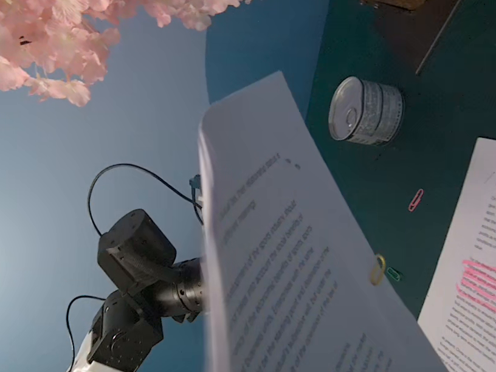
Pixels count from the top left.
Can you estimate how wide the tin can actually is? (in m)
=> about 0.091 metres
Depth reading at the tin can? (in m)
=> about 0.507 metres
